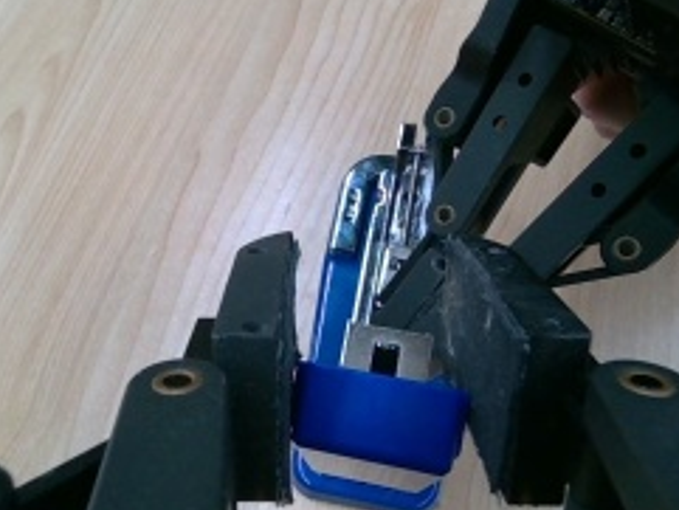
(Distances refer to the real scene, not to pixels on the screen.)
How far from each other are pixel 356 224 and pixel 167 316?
82 millimetres

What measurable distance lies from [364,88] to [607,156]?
176 millimetres

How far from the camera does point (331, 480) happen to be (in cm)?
19.6

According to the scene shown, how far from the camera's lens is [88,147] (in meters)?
0.274

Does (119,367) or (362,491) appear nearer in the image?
(362,491)

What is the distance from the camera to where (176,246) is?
248 millimetres

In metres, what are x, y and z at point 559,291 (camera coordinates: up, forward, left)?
(-0.014, 0.236, -0.083)

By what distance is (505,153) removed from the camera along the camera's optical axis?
0.138m

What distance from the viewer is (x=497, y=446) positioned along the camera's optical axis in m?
0.078

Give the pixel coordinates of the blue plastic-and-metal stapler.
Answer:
(376, 415)

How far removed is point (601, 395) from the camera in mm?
68

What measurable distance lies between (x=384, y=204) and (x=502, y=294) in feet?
0.546

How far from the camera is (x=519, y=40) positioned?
141 millimetres

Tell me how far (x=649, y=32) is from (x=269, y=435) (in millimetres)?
106

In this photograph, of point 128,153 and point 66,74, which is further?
point 66,74

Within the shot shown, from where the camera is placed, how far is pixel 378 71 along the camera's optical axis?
293mm

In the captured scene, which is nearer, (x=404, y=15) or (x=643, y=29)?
(x=643, y=29)

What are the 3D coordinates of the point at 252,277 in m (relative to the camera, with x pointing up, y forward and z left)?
(-0.003, 0.087, 0.012)
